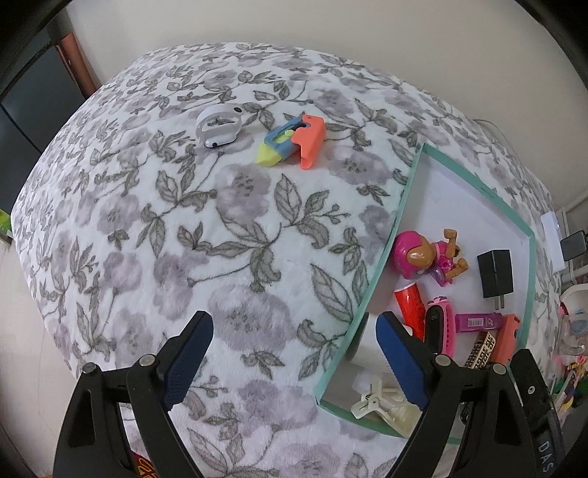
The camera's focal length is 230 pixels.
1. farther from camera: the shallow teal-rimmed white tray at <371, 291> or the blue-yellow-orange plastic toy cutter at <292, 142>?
The blue-yellow-orange plastic toy cutter
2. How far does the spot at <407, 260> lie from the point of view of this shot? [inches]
Roughly 6.6 inches
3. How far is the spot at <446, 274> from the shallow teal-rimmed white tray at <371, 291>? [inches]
Roughly 3.2 inches
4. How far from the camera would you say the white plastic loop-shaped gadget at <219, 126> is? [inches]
Roughly 9.3 inches
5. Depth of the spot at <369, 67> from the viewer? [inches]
Roughly 12.6 inches
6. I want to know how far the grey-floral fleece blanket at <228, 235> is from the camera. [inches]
Roughly 8.2 inches
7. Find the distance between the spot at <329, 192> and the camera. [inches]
Roughly 8.8 inches
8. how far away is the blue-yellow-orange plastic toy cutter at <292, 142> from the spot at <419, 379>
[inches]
Roughly 9.2 inches
